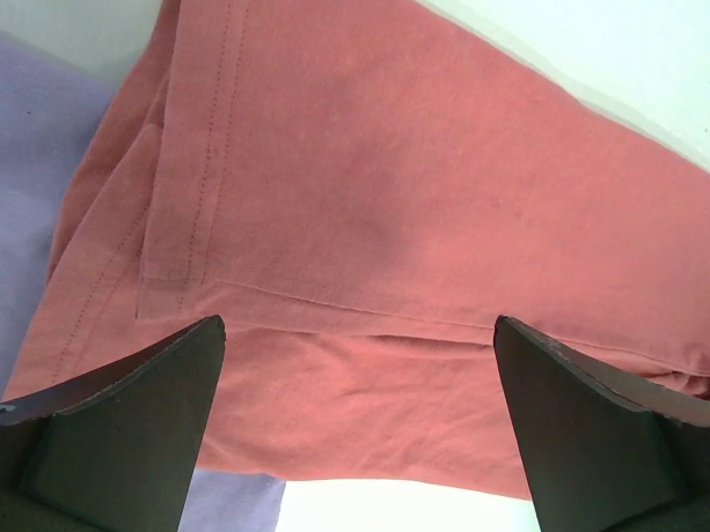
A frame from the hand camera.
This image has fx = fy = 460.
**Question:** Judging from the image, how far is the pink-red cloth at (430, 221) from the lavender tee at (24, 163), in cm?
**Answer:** Approx. 15.9 centimetres.

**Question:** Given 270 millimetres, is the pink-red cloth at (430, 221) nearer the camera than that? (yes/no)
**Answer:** Yes.

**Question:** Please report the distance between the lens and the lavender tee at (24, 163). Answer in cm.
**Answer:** Approx. 15.9 centimetres.

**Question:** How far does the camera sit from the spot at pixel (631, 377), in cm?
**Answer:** Approx. 9.3 centimetres.

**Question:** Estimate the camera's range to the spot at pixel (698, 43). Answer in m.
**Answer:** Approx. 0.239 metres.

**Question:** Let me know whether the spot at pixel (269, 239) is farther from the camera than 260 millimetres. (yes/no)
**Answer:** No.

